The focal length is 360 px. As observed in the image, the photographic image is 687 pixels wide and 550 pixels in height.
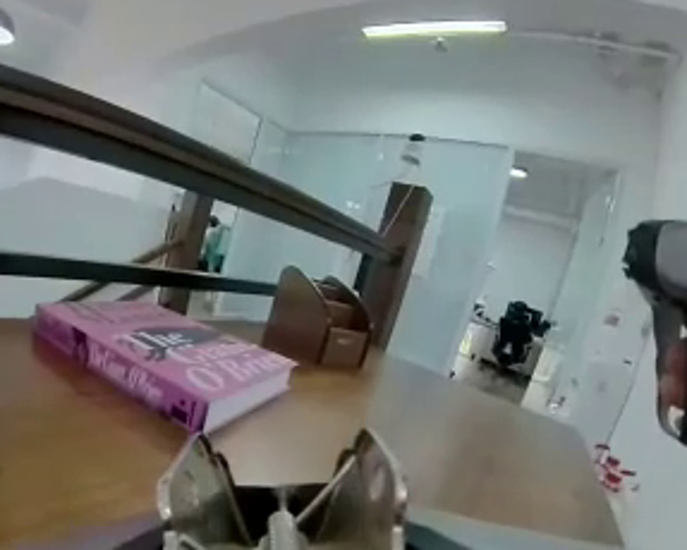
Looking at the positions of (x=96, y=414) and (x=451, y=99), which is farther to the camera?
(x=451, y=99)

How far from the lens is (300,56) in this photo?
410.5 centimetres

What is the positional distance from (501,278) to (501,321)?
2.207 feet

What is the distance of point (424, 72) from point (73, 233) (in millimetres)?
3511

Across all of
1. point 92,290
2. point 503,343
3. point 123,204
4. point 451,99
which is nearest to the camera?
point 92,290

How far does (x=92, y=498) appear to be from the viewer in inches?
5.06

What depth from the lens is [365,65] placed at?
3.882 metres

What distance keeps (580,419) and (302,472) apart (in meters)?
2.381

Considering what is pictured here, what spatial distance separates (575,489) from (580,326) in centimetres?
343.3

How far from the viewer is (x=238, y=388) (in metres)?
0.263

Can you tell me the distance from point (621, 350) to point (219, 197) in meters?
2.387

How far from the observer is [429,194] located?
4.885 ft

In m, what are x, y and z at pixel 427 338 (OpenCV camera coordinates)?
(0.787, 0.574, 3.325)

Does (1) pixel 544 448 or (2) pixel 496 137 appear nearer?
(1) pixel 544 448

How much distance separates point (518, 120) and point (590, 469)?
3511 millimetres

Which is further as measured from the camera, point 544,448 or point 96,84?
point 96,84

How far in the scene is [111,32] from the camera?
3154mm

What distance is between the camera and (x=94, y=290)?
1692 mm

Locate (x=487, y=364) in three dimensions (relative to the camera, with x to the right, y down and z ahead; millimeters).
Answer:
(2367, 1399, 5674)

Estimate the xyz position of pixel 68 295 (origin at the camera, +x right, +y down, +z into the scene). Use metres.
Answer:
(-1.503, 0.066, 1.643)

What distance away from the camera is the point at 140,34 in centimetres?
280.7

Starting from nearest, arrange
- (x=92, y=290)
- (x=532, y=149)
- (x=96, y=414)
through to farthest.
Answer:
(x=96, y=414), (x=92, y=290), (x=532, y=149)

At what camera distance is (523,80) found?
3.178 meters
